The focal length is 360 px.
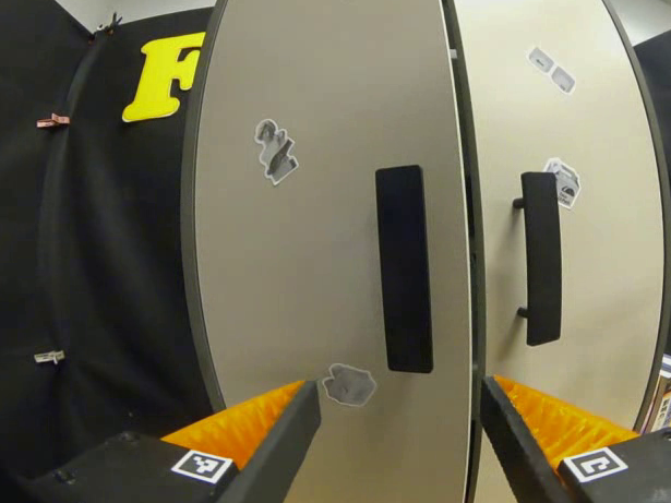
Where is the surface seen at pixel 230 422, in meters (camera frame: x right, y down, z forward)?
(-0.042, 0.074, 0.114)

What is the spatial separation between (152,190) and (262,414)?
2.722 ft

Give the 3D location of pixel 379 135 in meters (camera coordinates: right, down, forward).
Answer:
(0.026, -0.082, 0.207)

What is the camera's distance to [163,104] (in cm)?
77.3

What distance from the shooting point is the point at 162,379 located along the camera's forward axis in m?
0.83

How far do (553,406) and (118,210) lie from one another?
3.153ft

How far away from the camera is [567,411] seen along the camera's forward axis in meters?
0.10

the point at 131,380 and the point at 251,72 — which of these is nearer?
the point at 251,72

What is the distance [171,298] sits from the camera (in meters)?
0.81

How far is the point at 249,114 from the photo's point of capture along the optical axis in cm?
25.9

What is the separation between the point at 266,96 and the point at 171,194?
64.9 centimetres

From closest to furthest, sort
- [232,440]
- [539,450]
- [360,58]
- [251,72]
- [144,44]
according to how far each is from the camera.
1. [539,450]
2. [232,440]
3. [360,58]
4. [251,72]
5. [144,44]

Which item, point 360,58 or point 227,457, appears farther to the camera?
point 360,58

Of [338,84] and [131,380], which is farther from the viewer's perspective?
[131,380]

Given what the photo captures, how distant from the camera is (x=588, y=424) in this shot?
0.08 meters

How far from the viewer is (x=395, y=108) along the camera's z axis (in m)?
0.20

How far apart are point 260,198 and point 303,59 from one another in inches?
4.99

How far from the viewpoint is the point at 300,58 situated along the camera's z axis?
0.767ft

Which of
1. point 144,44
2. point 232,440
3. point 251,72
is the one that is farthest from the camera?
point 144,44

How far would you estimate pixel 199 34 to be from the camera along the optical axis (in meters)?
0.77

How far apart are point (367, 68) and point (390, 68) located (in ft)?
0.06

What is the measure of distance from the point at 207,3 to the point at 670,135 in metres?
1.57

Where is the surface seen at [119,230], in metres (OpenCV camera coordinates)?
(-0.570, -0.044, 0.788)
